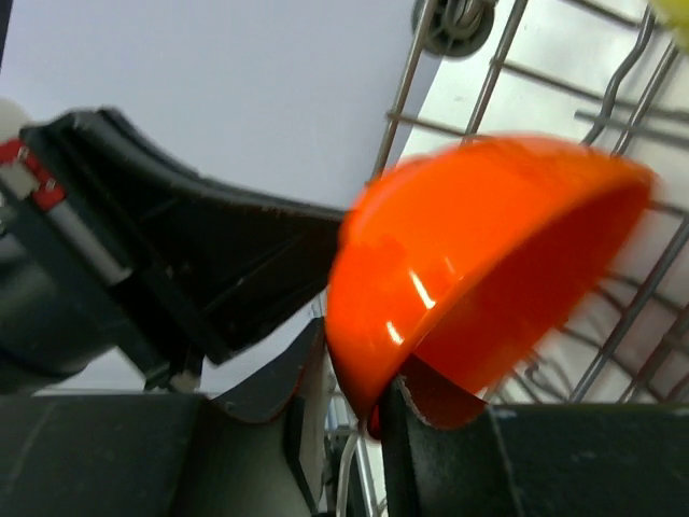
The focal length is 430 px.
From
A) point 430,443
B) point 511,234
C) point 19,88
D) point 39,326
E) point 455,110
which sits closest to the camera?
point 430,443

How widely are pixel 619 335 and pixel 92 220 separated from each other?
0.604 feet

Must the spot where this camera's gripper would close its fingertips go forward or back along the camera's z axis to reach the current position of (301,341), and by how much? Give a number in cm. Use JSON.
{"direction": "back", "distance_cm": 2.6}

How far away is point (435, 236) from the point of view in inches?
3.86

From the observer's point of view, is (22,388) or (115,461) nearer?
(115,461)

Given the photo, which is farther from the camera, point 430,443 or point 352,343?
point 352,343

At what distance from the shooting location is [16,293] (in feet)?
0.433

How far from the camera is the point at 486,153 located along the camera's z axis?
0.354ft

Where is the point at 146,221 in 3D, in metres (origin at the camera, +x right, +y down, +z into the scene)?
(-0.069, -0.015, 0.140)

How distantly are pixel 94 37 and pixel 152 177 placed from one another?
258 mm

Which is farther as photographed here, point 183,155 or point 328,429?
point 328,429

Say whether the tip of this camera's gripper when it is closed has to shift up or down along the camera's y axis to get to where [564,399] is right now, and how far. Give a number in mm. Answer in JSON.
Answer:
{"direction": "down", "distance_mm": 39}

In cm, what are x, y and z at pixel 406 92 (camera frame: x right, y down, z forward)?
(2.0, -6.4, 15.7)

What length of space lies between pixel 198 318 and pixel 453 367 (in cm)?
9.5

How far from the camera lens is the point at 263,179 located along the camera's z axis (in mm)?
414

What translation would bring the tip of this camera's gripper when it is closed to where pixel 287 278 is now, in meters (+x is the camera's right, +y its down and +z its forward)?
(-0.024, -0.013, 0.019)

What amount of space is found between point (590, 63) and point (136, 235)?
200 millimetres

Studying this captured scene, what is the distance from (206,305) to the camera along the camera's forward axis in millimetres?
153

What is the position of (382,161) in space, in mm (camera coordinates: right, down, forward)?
(12, -41, 169)

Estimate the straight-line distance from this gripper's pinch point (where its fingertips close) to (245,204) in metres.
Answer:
0.055

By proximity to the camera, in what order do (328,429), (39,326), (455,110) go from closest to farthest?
(39,326)
(455,110)
(328,429)

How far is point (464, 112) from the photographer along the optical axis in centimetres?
28.4

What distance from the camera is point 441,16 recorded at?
0.155m

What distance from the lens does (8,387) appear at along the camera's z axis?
14.1cm

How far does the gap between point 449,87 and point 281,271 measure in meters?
0.217

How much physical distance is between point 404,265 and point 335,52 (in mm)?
303

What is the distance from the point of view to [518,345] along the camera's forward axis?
0.559ft
